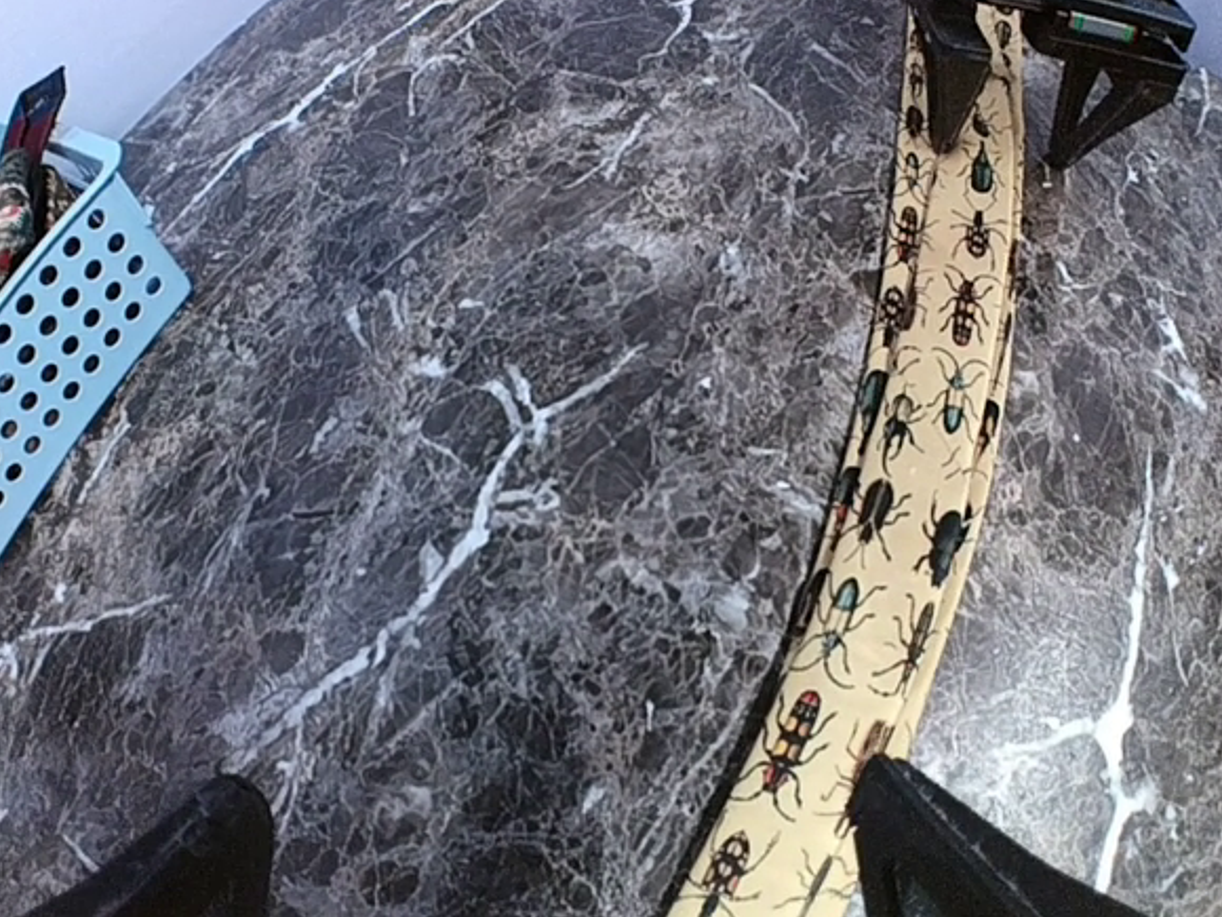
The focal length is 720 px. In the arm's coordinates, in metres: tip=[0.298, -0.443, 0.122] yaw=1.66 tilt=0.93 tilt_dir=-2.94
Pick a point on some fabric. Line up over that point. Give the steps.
Fabric: at (772, 869)
Going straight down, the gripper lands at: (619, 809)
Offset right in the picture ≈ 0.040 m
Offset up in the picture ≈ -0.020 m
Picture right, in the arm's axes = (cos(yaw), sin(yaw)) = (cos(1.66), sin(1.66)) = (-0.089, 0.996)
Picture up, in the arm's axes = (-sin(yaw), cos(yaw)) = (-0.996, -0.089)
Move = offset right × picture right + offset up × picture up = 0.040 × (-0.089, 0.996) + (-0.020) × (-0.996, -0.089) = (0.016, 0.042) m
New position = tip + move = (0.298, -0.443) + (0.016, 0.042) = (0.314, -0.401) m
Distance to move = √(0.016² + 0.042²) = 0.045 m
Lined up to begin with (within 0.02 m)? 0.045 ≥ 0.02, so no
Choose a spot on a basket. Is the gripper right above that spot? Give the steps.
Basket: at (93, 294)
Going straight down, the gripper lands at: (619, 809)
Offset right in the picture ≈ -0.203 m
Offset up in the picture ≈ 0.180 m
Picture right, in the arm's axes = (cos(yaw), sin(yaw)) = (cos(1.66), sin(1.66)) = (-0.089, 0.996)
Picture up, in the arm's axes = (-sin(yaw), cos(yaw)) = (-0.996, -0.089)
Move = offset right × picture right + offset up × picture up = -0.203 × (-0.089, 0.996) + 0.180 × (-0.996, -0.089) = (-0.161, -0.218) m
New position = tip + move = (0.298, -0.443) + (-0.161, -0.218) = (0.137, -0.661) m
Distance to move = √((-0.161)² + (-0.218)²) = 0.271 m
Lined up (within 0.02 m)? 0.271 ≥ 0.02, so no
